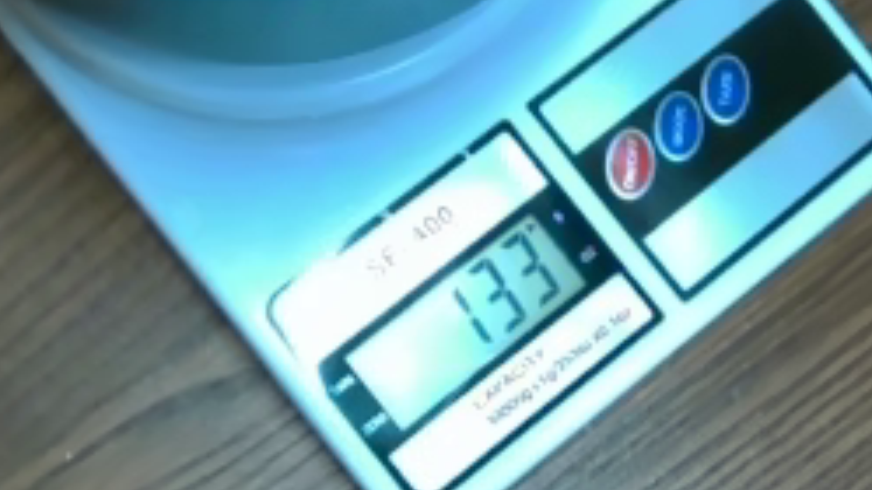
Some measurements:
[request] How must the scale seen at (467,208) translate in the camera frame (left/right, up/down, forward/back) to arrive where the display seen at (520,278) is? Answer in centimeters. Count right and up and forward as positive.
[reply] [1.1, -1.5, 0.0]
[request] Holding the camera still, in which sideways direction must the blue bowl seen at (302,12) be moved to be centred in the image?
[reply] right
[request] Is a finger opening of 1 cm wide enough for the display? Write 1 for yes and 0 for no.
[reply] 0
